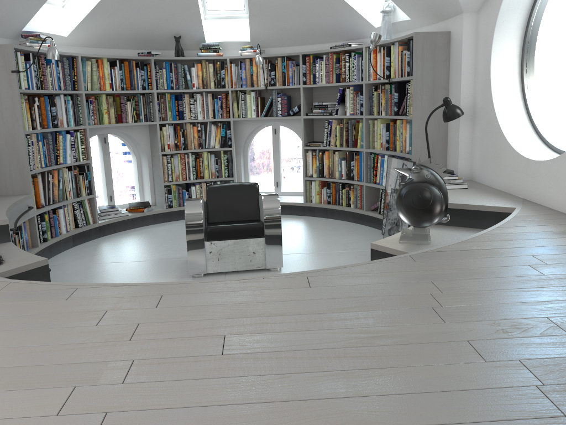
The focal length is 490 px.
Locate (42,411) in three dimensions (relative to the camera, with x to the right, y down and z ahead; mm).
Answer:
(-625, 554, 1271)

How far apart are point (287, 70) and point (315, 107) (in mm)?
589

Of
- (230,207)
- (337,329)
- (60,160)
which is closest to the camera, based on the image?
(337,329)

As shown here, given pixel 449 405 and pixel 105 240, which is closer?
pixel 449 405

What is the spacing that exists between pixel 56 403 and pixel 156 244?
406 cm

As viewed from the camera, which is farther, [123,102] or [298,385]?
[123,102]

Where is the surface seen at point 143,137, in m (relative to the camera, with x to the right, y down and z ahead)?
(-1.80, -0.78, 6.33)

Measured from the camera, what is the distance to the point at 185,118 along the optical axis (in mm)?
6294

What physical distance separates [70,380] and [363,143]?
470 cm

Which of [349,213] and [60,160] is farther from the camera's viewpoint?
[349,213]

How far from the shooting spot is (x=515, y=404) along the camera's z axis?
123 centimetres

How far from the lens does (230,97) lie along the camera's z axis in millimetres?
6273

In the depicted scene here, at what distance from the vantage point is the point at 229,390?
133 centimetres

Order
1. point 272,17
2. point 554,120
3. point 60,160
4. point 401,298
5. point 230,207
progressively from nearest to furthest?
point 401,298 < point 230,207 < point 60,160 < point 272,17 < point 554,120

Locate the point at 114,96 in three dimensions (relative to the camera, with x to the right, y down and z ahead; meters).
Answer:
(-1.99, -1.19, 5.78)

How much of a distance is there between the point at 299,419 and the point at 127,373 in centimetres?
56

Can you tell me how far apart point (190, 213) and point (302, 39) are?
10.3 feet

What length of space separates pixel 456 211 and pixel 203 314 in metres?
2.37

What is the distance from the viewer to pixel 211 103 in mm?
6327

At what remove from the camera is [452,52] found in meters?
4.54

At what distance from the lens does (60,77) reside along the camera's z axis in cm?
513

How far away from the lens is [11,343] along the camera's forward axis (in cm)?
165

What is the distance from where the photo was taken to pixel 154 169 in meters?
6.37
